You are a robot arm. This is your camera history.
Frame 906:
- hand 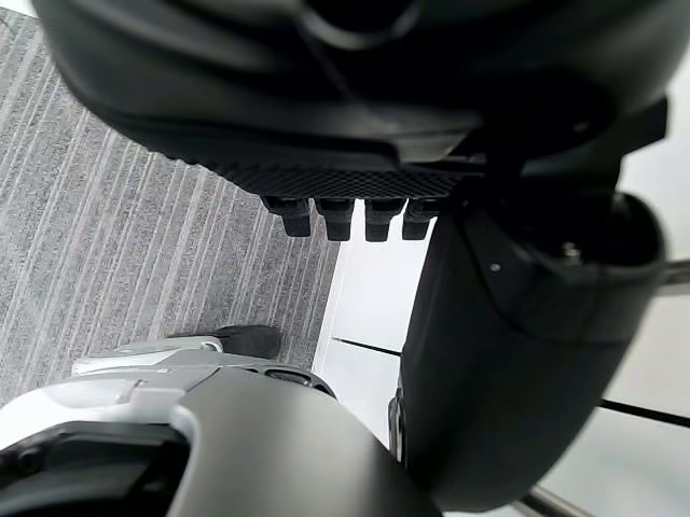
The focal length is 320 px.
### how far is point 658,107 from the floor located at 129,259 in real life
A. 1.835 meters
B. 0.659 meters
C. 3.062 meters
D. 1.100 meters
B

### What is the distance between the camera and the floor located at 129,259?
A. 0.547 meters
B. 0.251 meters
A

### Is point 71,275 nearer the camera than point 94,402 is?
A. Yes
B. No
B

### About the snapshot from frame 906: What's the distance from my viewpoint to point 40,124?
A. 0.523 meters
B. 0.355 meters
A

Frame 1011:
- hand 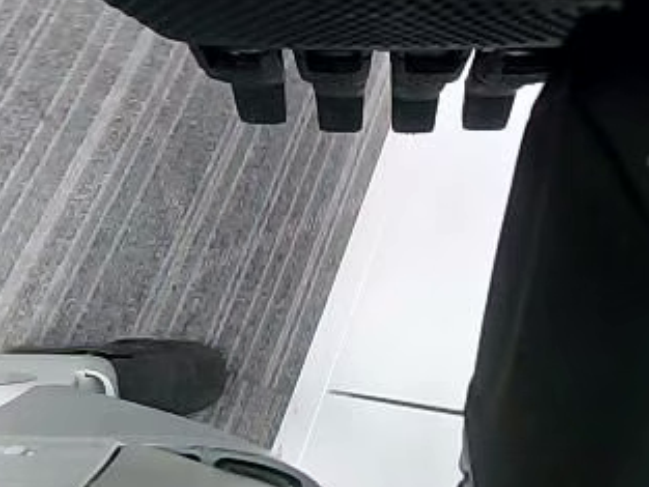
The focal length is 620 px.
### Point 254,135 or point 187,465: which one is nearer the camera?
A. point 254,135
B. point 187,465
B

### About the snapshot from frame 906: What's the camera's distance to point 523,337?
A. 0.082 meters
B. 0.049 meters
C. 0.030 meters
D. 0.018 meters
B

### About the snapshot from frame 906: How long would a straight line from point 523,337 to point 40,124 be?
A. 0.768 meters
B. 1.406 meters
A

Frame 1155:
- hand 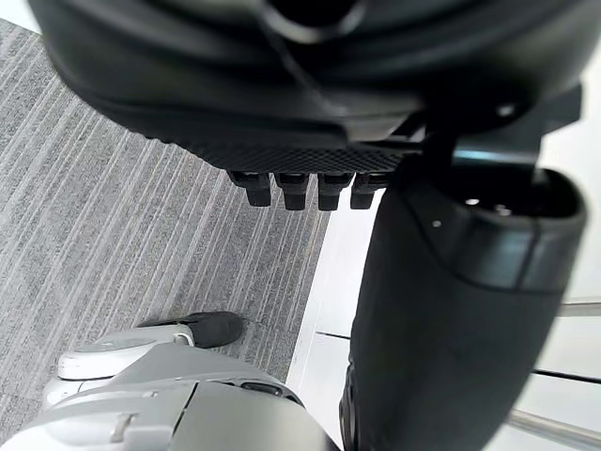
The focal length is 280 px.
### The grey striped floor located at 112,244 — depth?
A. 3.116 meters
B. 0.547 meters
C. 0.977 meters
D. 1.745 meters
B

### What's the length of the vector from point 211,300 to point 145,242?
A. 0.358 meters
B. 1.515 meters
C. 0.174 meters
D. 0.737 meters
C

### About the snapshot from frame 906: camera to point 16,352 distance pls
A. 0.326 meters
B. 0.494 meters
B

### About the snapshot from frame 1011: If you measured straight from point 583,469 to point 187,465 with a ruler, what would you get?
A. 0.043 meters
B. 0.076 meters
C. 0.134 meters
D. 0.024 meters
A

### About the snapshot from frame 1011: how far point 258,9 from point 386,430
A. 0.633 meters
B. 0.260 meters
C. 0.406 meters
C

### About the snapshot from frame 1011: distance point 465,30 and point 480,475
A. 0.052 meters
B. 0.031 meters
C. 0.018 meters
A

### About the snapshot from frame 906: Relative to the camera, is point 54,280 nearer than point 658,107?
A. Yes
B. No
B

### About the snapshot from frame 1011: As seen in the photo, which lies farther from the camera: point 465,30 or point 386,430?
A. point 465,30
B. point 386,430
B

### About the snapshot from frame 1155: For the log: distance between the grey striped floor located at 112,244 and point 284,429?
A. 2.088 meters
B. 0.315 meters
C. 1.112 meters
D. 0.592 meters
D

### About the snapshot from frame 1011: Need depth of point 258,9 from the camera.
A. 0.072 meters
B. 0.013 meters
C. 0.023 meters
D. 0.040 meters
A

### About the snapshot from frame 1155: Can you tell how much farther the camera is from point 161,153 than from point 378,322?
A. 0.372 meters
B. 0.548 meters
B

